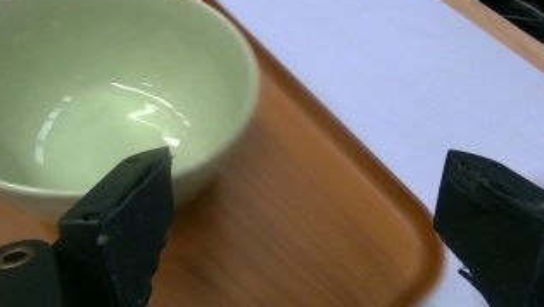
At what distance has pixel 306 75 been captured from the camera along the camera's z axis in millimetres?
268

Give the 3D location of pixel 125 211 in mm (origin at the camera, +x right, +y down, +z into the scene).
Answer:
(-28, 11, 70)

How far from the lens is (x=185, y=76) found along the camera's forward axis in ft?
0.636

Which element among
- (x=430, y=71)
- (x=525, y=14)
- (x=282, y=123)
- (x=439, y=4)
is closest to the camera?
(x=282, y=123)

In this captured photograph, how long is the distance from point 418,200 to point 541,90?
207 mm

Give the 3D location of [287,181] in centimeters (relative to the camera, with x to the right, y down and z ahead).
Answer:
(0.8, 1.6, 20.8)

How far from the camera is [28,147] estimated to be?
173 millimetres

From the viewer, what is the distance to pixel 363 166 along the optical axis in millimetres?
221

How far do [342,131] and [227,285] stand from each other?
0.114m

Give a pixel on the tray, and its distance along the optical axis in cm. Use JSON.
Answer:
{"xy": [290, 250], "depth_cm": 18.4}

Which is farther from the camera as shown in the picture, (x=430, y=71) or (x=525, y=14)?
(x=525, y=14)

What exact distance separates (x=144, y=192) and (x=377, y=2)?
338 mm

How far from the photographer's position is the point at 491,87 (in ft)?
1.011

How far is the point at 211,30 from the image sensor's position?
17.6cm

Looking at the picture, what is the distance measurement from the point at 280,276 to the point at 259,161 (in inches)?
2.59

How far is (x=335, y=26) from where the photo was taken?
314mm

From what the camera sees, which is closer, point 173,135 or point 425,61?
point 173,135

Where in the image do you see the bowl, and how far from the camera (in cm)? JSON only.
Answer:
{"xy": [76, 78], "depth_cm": 19.0}

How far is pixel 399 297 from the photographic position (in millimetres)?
180
